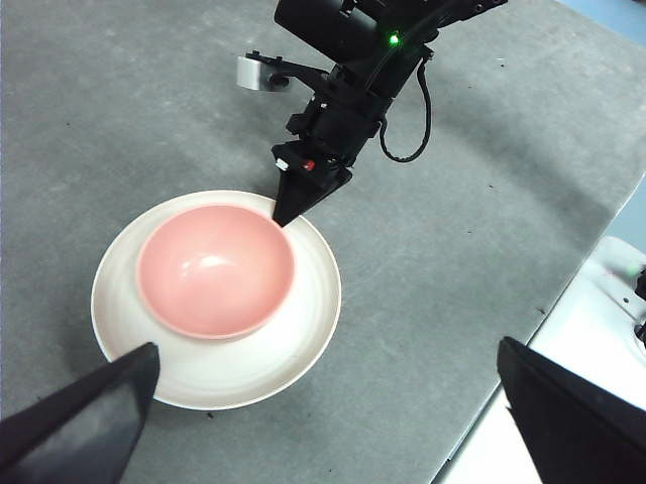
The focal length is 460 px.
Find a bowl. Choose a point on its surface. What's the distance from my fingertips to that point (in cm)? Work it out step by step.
Where the fingertips would meet: at (334, 352), depth: about 12.3 cm
Bowl: at (216, 264), depth: about 41.6 cm
Ahead = object depth - fingertip depth = 41.6 - 12.3 = 29.3 cm
Right of the fingertips: about -10.4 cm
Down from the fingertips: about -1.0 cm
Distance = sqrt(ahead^2 + right^2 + down^2) = sqrt(29.3^2 + (-10.4)^2 + (-1.0)^2) = 31.1 cm
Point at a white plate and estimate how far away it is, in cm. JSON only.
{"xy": [207, 373], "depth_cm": 36.0}
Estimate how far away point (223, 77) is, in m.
0.58
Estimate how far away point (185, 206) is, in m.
0.41
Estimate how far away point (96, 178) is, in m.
0.46
